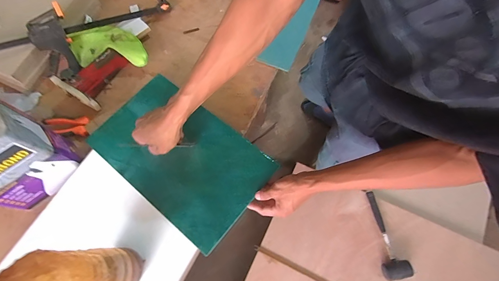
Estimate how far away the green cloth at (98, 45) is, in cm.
77.4
